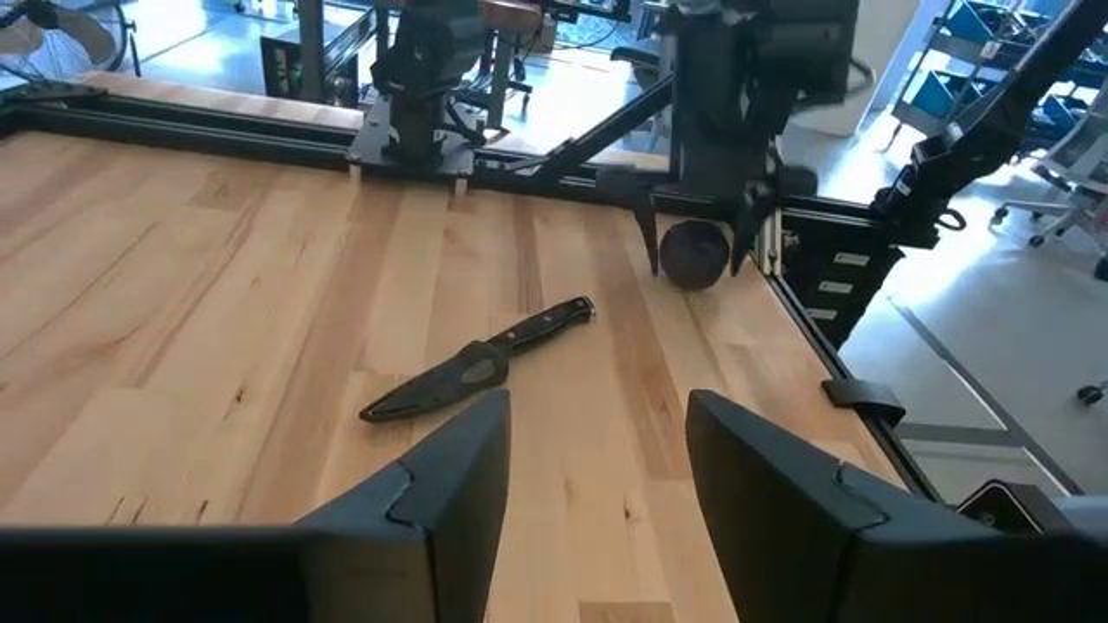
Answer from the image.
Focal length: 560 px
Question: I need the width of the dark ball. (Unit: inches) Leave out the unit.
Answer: 2.4

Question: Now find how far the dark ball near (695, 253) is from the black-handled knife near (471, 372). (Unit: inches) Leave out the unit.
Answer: 9.7

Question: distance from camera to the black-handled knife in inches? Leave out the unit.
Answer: 14.6

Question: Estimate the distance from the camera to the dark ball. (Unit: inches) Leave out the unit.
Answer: 20.0

